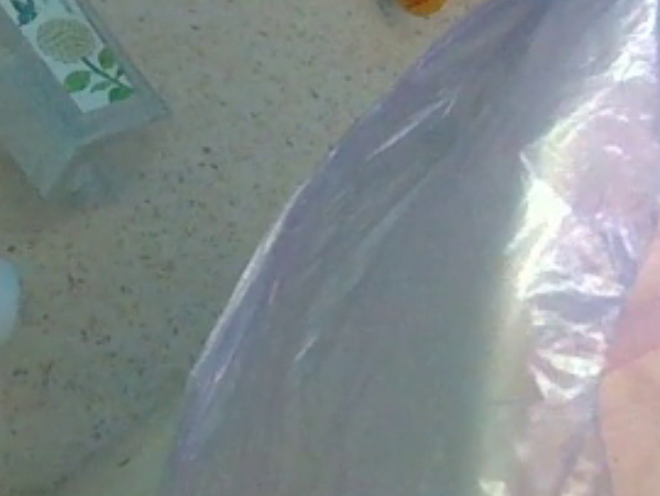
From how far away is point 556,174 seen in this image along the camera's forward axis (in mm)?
91

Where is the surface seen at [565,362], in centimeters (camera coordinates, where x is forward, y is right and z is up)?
(8.6, 2.0, -1.0)

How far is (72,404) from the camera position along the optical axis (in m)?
0.368

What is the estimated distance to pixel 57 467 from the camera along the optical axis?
0.356 metres

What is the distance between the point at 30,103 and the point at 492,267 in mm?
300

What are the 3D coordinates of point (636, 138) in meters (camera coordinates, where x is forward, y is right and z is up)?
(0.094, 0.029, 0.011)

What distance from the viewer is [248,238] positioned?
1.448ft

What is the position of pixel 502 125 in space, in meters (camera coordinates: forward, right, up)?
(0.096, 0.017, 0.012)

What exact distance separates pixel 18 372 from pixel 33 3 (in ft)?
0.471

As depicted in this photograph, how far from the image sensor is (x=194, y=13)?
47.5 cm

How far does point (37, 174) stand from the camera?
0.374 m

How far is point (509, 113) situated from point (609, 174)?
1.1cm

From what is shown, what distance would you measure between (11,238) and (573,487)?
0.332 metres

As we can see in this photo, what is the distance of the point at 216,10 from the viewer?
48.4 centimetres

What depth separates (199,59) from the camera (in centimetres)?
46.6

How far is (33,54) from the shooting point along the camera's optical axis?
34.7 cm
